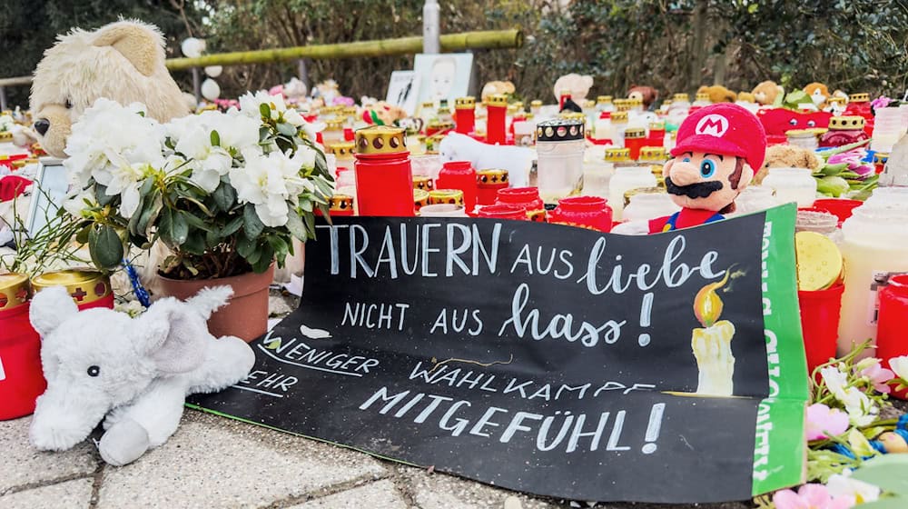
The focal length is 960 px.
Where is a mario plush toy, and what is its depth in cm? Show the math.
Pixel: (709, 167)
Edge pixels: (656, 233), (749, 113)
Size in pixels = √((749 - 656)² + (233 - 113)²) = 152 px
True size ≈ 15.7 cm
Distance = focal length · true size / size in pixels = 960 · 15.7 / 152 = 99.2 cm
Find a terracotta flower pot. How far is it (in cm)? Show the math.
Pixel: (238, 306)
Edge pixels: (161, 285), (267, 311)
Size in pixels = √((267 - 161)² + (311 - 285)²) = 109 px
True size ≈ 12.9 cm
Distance = focal length · true size / size in pixels = 960 · 12.9 / 109 = 113.6 cm
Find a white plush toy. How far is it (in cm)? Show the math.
Pixel: (128, 370)
Edge pixels: (39, 397), (241, 339)
Size in pixels = √((241 - 39)² + (397 - 339)²) = 210 px
True size ≈ 21.0 cm
Distance = focal length · true size / size in pixels = 960 · 21.0 / 210 = 96.0 cm
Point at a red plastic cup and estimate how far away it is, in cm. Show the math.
Pixel: (820, 324)
Edge pixels: (812, 372), (823, 290)
Size in pixels = √((823 - 812)² + (372 - 290)²) = 83 px
True size ≈ 8.4 cm
Distance = focal length · true size / size in pixels = 960 · 8.4 / 83 = 97.2 cm
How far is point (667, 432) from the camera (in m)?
0.86
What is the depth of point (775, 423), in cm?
83.1
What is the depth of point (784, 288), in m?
0.90
